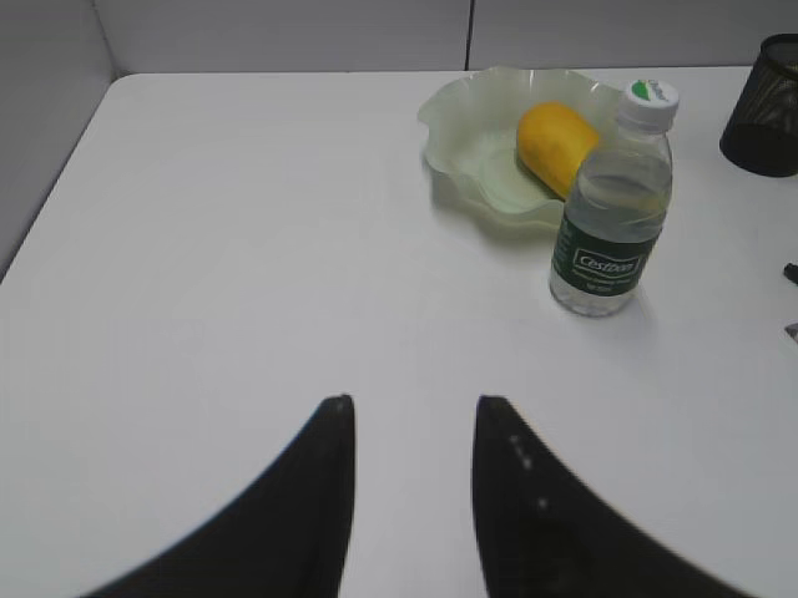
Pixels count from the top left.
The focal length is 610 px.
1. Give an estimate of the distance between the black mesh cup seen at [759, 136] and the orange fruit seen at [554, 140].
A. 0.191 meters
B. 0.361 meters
A
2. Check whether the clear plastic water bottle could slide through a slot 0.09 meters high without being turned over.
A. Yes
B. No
B
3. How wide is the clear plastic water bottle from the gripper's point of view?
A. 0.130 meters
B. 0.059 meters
B
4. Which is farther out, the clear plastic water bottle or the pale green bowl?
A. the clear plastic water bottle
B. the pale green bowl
B
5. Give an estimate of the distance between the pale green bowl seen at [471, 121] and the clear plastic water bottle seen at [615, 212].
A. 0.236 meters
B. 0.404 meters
A
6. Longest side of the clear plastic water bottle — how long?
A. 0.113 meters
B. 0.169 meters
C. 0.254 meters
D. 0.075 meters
B
